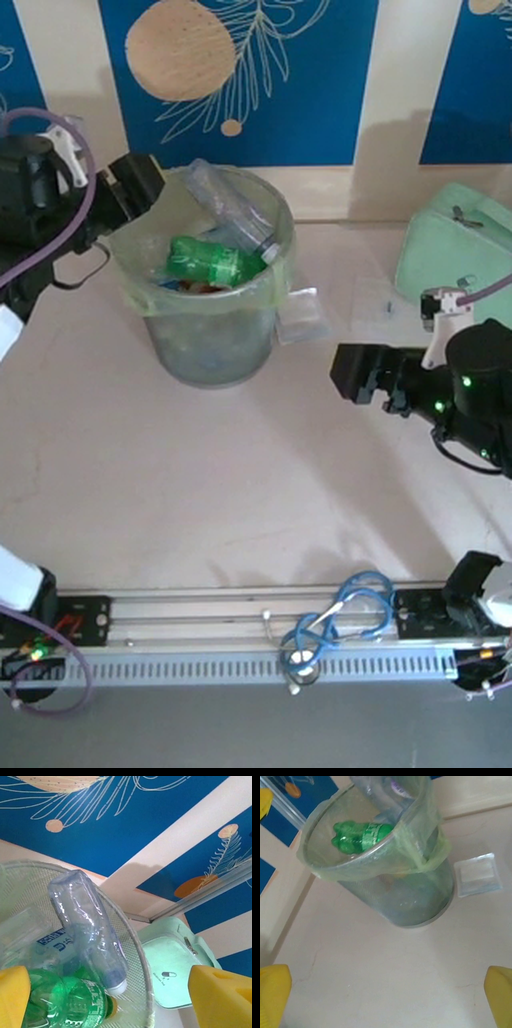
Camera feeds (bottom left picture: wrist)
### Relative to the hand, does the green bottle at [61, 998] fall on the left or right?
Left.

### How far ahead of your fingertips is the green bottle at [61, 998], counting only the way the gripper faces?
~2.8 in.

